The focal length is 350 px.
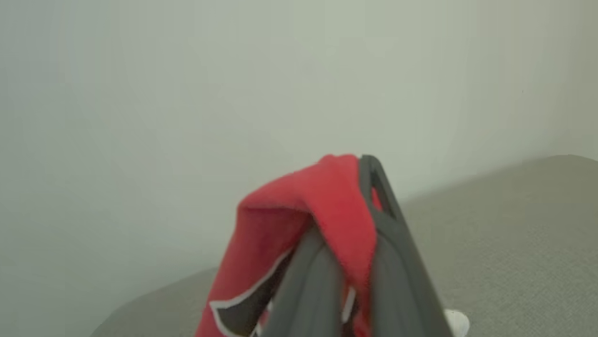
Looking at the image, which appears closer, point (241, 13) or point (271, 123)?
point (241, 13)

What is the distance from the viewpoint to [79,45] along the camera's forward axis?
366mm

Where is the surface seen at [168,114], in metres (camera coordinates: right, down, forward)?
(-0.151, -0.064, 0.429)

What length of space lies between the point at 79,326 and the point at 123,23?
0.397m

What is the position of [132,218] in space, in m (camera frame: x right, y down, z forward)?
(-0.211, 0.063, 0.478)

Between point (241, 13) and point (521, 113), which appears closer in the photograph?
point (241, 13)

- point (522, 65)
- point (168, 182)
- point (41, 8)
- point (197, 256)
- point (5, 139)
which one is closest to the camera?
point (41, 8)

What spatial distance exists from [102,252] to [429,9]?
0.551 m

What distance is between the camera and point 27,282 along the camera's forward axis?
0.470 meters

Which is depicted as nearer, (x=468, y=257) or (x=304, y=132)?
(x=468, y=257)

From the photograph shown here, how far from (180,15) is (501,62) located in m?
0.519

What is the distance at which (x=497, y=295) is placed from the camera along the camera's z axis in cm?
35.8

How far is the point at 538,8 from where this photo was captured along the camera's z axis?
553 mm

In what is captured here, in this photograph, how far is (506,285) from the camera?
0.370m

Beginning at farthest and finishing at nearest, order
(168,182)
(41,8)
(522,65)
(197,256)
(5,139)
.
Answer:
(522,65), (197,256), (168,182), (5,139), (41,8)

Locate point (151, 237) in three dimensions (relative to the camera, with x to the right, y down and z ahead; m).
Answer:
(-0.196, 0.091, 0.499)

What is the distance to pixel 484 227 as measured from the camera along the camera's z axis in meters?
0.460

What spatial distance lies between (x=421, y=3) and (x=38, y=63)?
18.02 inches

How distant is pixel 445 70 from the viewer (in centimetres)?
54.4

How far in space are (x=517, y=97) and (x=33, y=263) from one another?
0.799 metres

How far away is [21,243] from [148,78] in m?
0.248

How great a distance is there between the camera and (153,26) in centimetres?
38.0

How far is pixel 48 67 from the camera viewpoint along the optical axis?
36.6 cm
